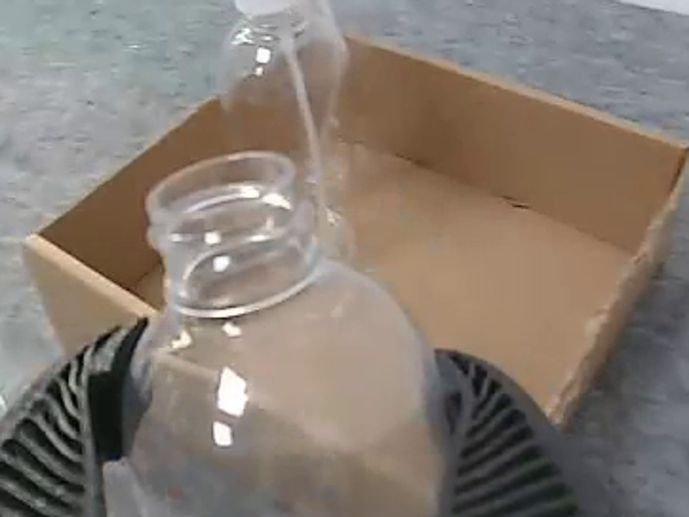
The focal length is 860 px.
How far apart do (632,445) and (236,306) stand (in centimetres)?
19.0

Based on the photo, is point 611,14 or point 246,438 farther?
point 611,14

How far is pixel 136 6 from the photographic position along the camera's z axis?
0.462 meters

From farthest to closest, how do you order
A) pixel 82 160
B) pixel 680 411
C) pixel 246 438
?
1. pixel 82 160
2. pixel 680 411
3. pixel 246 438

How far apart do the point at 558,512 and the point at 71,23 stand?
0.423 metres

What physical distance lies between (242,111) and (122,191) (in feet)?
0.169

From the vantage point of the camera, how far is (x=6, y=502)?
96mm

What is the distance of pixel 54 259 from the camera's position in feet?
0.851

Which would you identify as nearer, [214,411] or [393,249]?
[214,411]

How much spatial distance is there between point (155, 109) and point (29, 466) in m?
0.316

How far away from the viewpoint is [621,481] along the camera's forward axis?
262 mm

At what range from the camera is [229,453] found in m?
0.117

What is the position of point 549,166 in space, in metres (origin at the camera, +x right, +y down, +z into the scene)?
(0.075, -0.034, 0.315)

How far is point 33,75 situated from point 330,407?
35.8 cm

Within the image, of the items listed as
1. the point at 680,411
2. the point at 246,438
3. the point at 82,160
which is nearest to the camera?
the point at 246,438

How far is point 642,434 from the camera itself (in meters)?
0.272

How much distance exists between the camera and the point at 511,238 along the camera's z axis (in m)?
0.328

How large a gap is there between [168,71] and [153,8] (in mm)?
62

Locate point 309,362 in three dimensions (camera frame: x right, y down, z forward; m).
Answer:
(-0.005, 0.014, 0.116)

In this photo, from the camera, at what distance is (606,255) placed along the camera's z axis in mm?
321

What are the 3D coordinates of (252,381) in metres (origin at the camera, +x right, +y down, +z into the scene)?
(-0.012, 0.016, 0.115)

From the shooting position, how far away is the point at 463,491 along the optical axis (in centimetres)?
9.9
